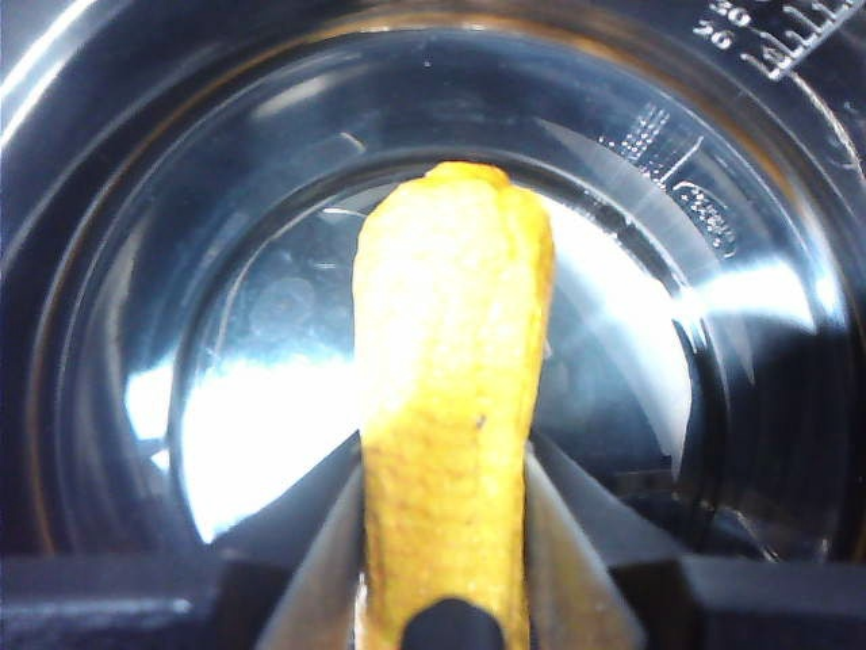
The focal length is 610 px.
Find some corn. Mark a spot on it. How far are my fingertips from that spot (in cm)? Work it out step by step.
Where the fingertips would meet: at (443, 441), depth ≈ 13.4 cm
Corn: at (453, 393), depth ≈ 10.7 cm
Ahead = object depth - fingertip depth = 10.7 - 13.4 = -2.7 cm
Right of the fingertips ≈ 0.2 cm
Down from the fingertips ≈ -1.4 cm
Straight-line distance = √(ahead² + right² + down²) = √((-2.7)² + 0.2² + (-1.4)²) = 3.0 cm
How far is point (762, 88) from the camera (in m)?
0.118
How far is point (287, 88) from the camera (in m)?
0.135
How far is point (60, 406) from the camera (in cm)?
13.4
